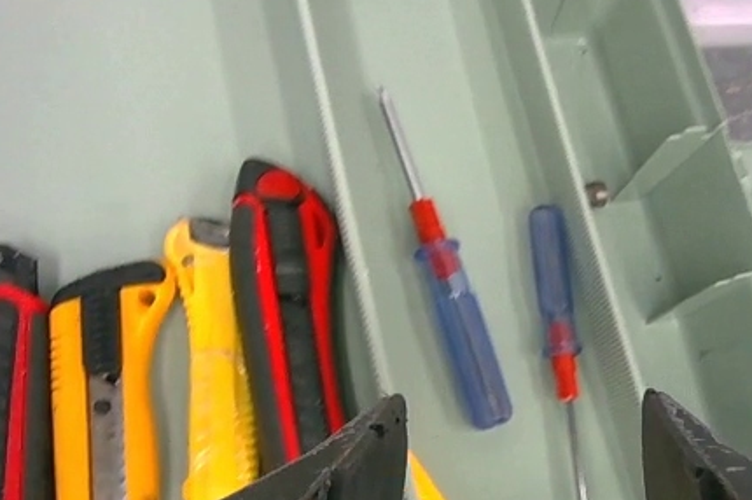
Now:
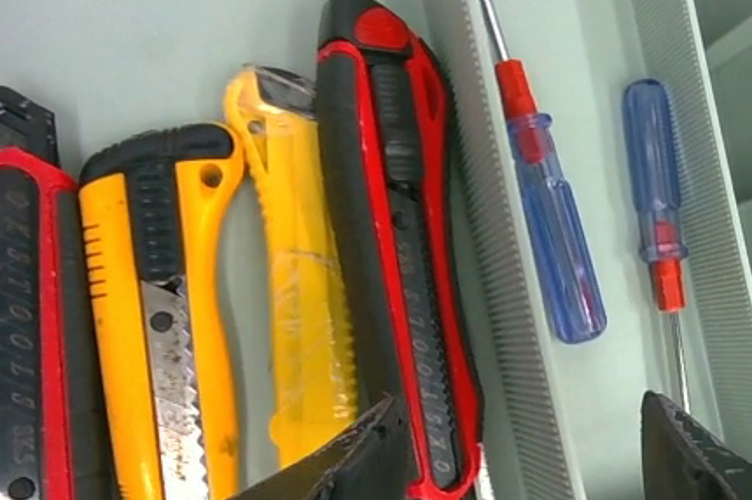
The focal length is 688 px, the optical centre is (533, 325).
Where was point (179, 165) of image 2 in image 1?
[122, 290]
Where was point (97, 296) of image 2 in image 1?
[54, 389]
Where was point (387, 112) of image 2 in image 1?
[280, 244]
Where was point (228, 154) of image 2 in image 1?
[160, 281]
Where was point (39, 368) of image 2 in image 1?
[6, 444]
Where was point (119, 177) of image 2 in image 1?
[77, 301]
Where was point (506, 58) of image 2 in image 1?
[419, 197]
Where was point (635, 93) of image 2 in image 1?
[537, 217]
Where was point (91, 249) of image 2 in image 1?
[54, 354]
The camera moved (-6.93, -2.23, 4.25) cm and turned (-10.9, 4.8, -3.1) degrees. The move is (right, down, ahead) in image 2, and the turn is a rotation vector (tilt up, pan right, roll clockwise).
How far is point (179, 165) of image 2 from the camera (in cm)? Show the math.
In image 1: (122, 290)
Lens distortion: small
With the camera's turn undone = (122, 290) rotated by (10.9, -4.8, 3.1) degrees = (30, 124)
Shift in x = 30 − 179 = -149 px
Pixels from centre = 30 − 533 = -503 px
Depth = (focal length × move right − pixels from centre × move ahead) ÷ shift = (688 × (-6.93) − (-503) × 4.25) ÷ (-149) = (-4767.84 − (-2137.75)) ÷ (-149) = -2630.09 ÷ (-149) = 17.7 cm
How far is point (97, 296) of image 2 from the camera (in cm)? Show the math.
In image 1: (54, 389)
Lens distortion: small
With the camera's turn undone = (54, 389) rotated by (10.9, -4.8, 3.1) degrees = (-39, 228)
Shift in x = -39 − 97 = -136 px
Pixels from centre = -39 − 533 = -572 px
Depth = (focal length × move right − pixels from centre × move ahead) ÷ shift = (688 × (-6.93) − (-572) × 4.25) ÷ (-136) = (-4767.84 − (-2431)) ÷ (-136) = -2336.84 ÷ (-136) = 17.2 cm
